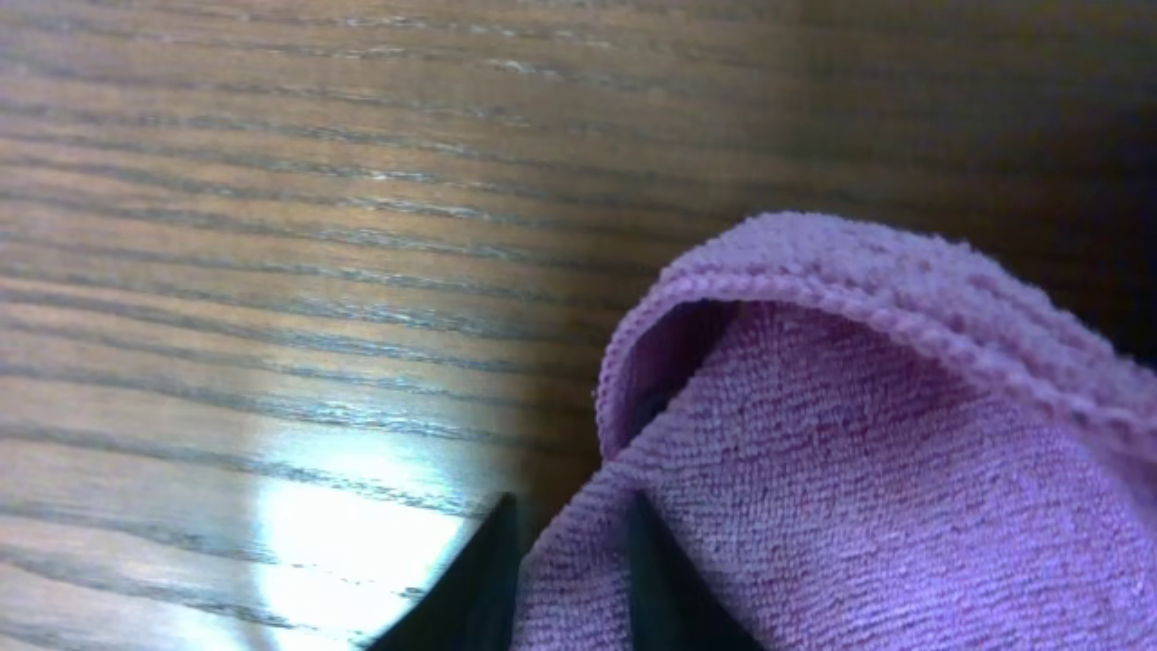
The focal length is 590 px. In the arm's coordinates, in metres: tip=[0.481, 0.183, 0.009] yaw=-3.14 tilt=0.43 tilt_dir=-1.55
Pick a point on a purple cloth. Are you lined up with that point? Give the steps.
Purple cloth: pixel (890, 460)
Spot straight below the gripper: (572, 538)
Error right in the image ≈ 0.052 m
Error up in the image ≈ 0.013 m
Image right, in the arm's axes = (cos(yaw), sin(yaw)) = (cos(-3.14), sin(-3.14)) = (-1.000, -0.002)
Image up, in the arm's axes = (-sin(yaw), cos(yaw)) = (0.002, -1.000)
Move = error right · image right + error up · image up = 0.052 · (-1.000, -0.002) + 0.013 · (0.002, -1.000) = (-0.052, -0.013) m
Target = tip + move = (0.481, 0.183) + (-0.052, -0.013) = (0.429, 0.170) m
Length of the move = √((-0.052)² + (-0.013)²) = 0.054 m
Lined up (within 0.02 m)? 0.054 ≥ 0.02, so no
